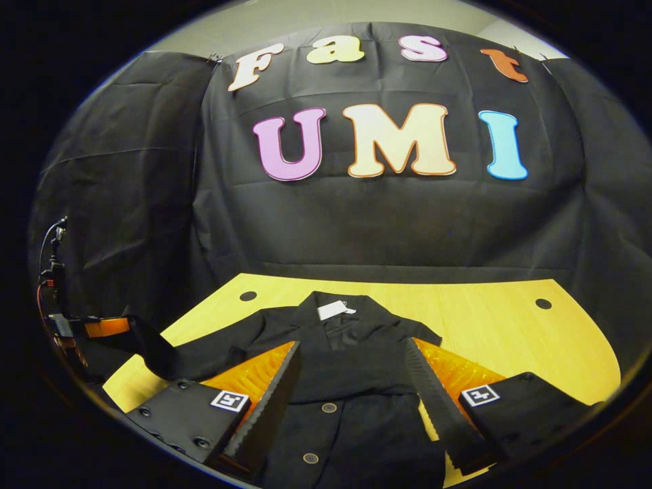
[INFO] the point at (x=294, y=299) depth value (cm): 59.1
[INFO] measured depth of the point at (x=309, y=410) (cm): 23.7
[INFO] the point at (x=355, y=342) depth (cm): 38.7
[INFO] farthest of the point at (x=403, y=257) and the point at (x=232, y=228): point at (x=232, y=228)
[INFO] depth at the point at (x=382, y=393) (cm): 25.7
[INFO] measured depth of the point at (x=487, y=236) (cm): 64.4
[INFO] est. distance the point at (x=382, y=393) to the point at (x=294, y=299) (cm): 38.3
